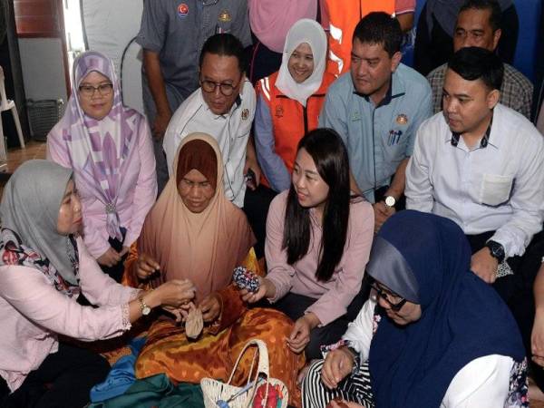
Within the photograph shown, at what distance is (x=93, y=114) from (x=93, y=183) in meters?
0.35

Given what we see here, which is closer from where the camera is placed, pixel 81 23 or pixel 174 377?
pixel 174 377

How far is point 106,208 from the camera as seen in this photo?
3168 mm

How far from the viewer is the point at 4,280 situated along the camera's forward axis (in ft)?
6.79

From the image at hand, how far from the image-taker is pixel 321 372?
2.18 metres

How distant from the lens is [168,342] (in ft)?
8.40

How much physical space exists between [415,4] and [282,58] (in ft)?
3.05

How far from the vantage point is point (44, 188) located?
7.09ft

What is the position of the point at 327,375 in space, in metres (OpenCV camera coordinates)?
(0.19, 0.58, 2.09)

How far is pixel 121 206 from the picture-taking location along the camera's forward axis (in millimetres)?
3197

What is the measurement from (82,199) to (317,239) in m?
1.25

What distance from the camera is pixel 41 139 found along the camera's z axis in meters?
6.71

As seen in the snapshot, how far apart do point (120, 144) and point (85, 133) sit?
18cm

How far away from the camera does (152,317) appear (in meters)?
2.81

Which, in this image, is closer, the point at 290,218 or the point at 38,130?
the point at 290,218

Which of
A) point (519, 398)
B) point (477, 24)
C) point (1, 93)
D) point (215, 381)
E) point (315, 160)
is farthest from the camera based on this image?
point (1, 93)

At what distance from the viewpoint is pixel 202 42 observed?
359cm

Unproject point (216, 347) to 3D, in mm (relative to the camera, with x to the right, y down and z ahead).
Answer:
(-234, 602, 2580)

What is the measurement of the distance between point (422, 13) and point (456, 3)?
0.21m

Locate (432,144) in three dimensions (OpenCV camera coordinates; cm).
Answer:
(72, -27, 277)

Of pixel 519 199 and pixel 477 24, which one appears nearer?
pixel 519 199

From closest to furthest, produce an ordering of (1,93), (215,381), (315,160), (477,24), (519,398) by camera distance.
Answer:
(519,398) → (215,381) → (315,160) → (477,24) → (1,93)

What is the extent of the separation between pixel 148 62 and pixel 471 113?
1.92 metres
